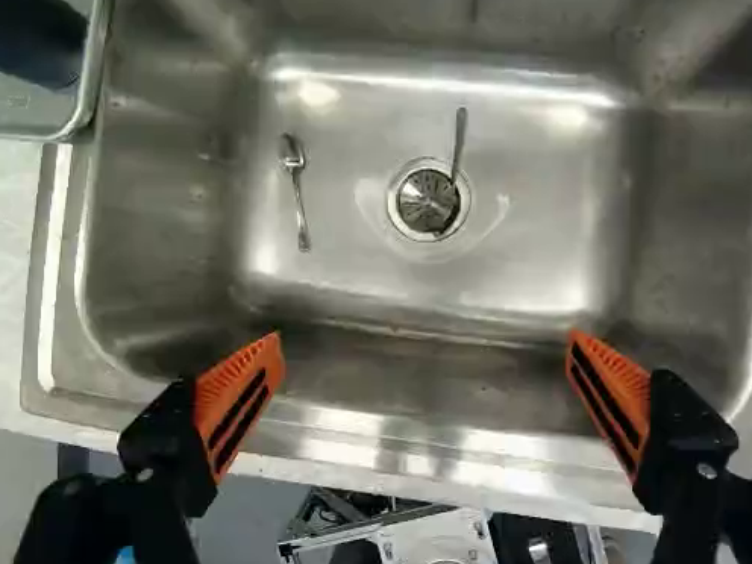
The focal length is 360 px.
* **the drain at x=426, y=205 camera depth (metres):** 0.483
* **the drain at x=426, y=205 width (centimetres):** 10.7
